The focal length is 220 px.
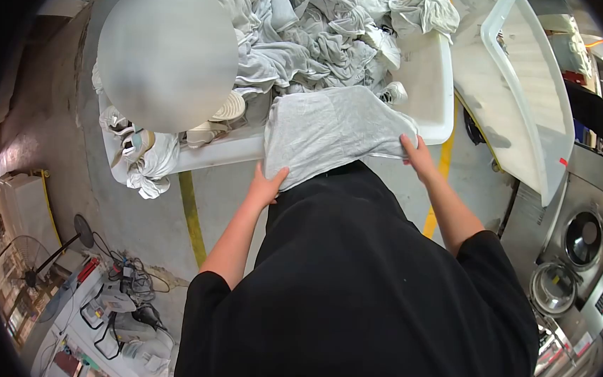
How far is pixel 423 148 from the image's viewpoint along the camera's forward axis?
525 mm

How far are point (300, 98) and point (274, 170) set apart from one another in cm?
20.0

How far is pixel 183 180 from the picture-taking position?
1.454 meters

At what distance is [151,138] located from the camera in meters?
0.530

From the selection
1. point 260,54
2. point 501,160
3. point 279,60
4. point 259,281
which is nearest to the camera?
point 259,281

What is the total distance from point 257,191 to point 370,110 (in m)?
0.372

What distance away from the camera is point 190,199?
4.945 feet

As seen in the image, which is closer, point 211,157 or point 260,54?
point 260,54

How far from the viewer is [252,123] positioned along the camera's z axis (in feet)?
3.146

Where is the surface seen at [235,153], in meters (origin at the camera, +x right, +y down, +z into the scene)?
(-0.215, -0.114, 0.684)

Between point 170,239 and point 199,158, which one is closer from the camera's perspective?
point 199,158

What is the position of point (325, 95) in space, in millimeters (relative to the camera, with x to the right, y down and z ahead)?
(67, -269, 587)

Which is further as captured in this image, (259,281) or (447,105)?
(447,105)

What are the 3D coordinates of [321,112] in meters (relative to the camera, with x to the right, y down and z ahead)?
(0.052, -0.208, 0.567)

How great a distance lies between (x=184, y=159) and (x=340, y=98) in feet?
1.711

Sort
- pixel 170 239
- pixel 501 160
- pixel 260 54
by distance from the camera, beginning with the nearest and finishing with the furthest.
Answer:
pixel 260 54 < pixel 501 160 < pixel 170 239

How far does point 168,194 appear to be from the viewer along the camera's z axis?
4.833 feet

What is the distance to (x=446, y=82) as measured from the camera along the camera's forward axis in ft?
1.869

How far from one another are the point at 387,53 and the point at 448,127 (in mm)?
412

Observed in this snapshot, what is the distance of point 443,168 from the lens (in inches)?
55.17

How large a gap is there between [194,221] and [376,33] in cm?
172.4

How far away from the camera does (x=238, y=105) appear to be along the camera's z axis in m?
0.614

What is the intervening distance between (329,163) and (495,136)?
1438mm
